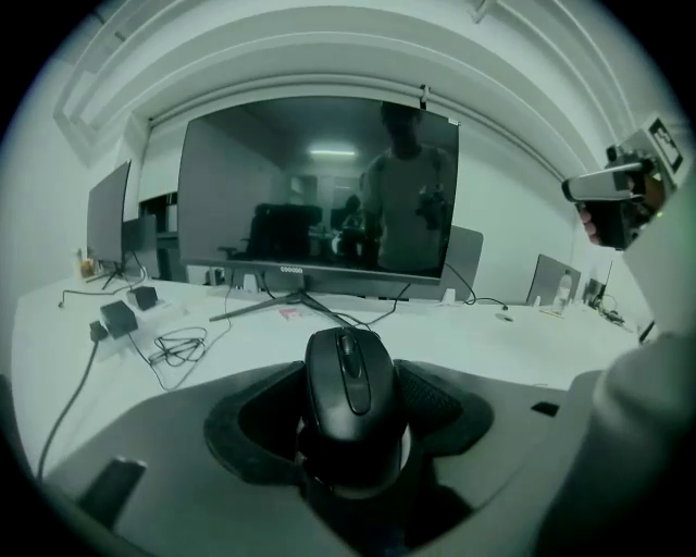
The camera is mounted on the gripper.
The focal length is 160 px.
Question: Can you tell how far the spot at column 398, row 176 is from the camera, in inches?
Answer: The depth is 11 in.

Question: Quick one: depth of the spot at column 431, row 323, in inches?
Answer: 15 in from the camera.

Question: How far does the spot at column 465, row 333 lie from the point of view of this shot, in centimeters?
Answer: About 34 cm from the camera.

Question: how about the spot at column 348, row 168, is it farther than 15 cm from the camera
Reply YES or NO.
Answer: YES.

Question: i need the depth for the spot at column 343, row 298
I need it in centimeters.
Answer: 47 cm from the camera.

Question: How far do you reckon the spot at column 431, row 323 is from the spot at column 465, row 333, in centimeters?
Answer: My estimate is 9 cm.

